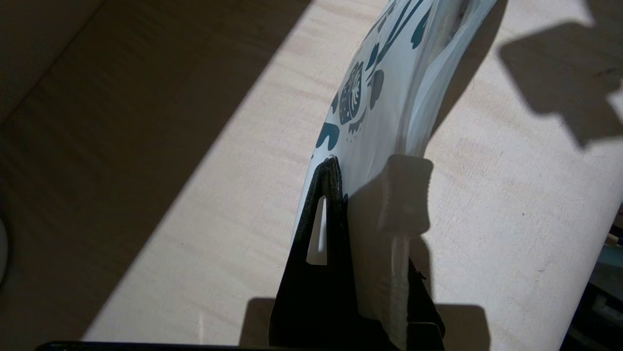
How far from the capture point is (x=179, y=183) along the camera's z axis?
0.618 feet

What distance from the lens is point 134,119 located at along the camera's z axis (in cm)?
20.5

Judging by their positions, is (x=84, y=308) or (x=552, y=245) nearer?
(x=552, y=245)

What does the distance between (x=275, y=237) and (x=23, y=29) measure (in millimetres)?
216

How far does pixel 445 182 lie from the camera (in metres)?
0.17

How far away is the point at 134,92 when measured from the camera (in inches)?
8.31

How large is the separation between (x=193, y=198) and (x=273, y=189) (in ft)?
0.16

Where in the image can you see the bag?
(389, 97)

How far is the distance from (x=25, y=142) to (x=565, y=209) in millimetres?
329

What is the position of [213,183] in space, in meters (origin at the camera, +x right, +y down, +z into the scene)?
(-0.059, 0.001, 0.185)

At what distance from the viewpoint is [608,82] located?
6.61 inches

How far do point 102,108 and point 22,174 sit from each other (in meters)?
0.07

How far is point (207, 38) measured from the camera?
0.21 meters

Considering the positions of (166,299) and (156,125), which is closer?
(166,299)

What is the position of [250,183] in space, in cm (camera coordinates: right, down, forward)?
(-3.6, 0.1, 18.2)

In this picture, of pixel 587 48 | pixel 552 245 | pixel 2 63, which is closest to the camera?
pixel 552 245

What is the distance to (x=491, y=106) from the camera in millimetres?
173

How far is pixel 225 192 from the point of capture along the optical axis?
18.3 centimetres
